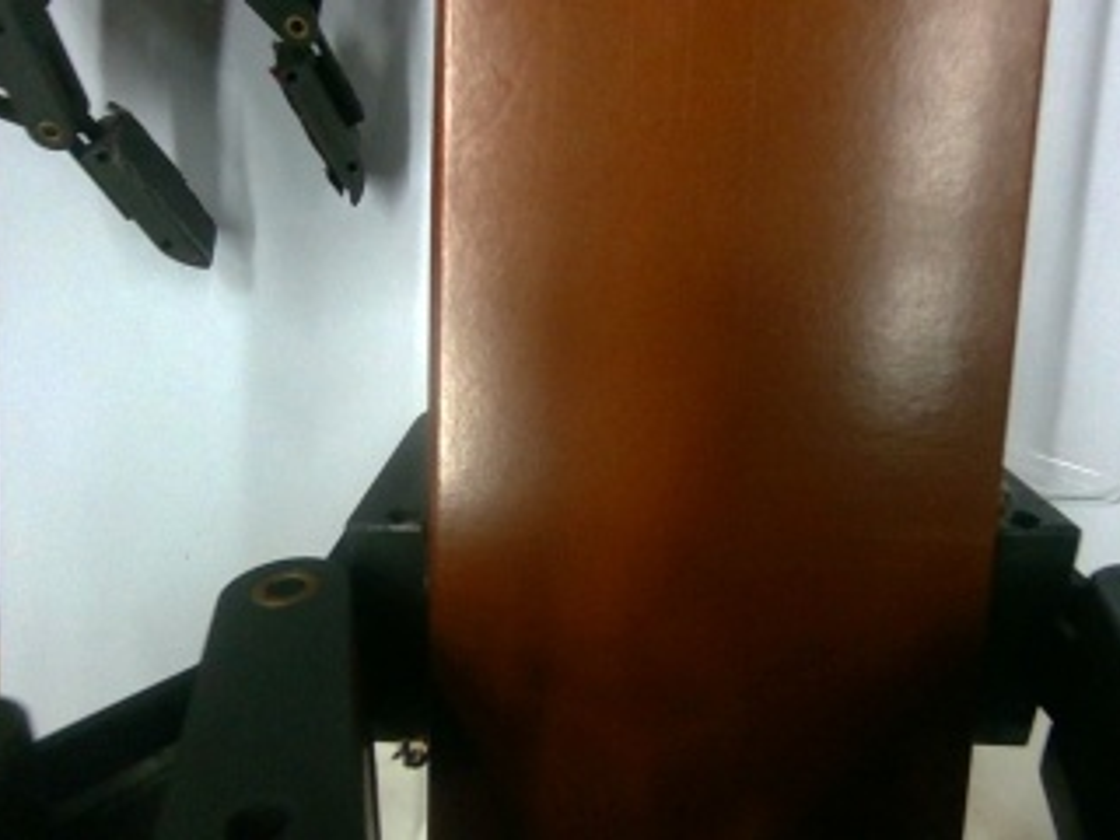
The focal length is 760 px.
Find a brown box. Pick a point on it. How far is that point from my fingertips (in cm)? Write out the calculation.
Where the fingertips would meet: pixel (657, 463), depth ≈ 11.2 cm
Brown box: pixel (733, 404), depth ≈ 6.8 cm
Ahead = object depth - fingertip depth = 6.8 - 11.2 = -4.4 cm
Right of the fingertips ≈ 0.3 cm
Down from the fingertips ≈ -0.8 cm
Distance = √(ahead² + right² + down²) = √((-4.4)² + 0.3² + (-0.8)²) = 4.5 cm
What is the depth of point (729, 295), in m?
0.066
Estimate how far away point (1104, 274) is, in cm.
24.6
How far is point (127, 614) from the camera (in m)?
0.244
